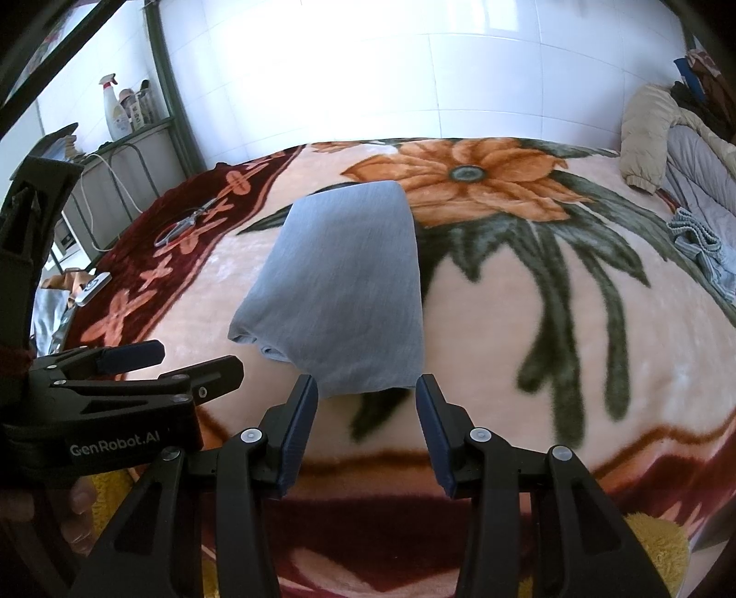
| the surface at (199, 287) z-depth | 33.6 cm |
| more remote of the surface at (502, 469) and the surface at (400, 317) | The surface at (400, 317) |
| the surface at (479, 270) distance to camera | 25.9 cm |
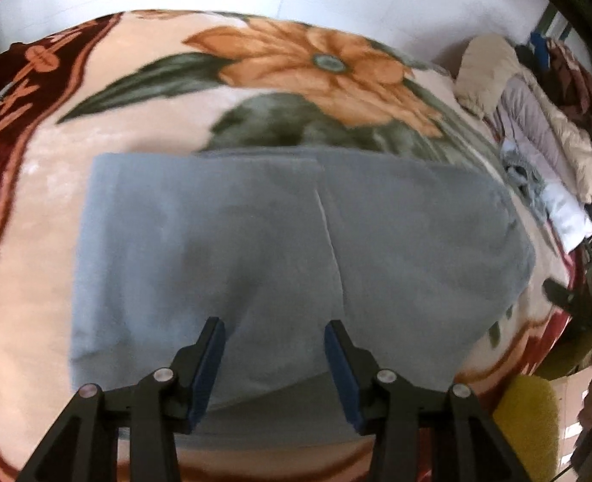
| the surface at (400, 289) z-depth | 16.9 cm |
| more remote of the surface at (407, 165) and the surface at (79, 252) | The surface at (407, 165) |
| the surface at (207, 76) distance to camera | 28.5 cm |
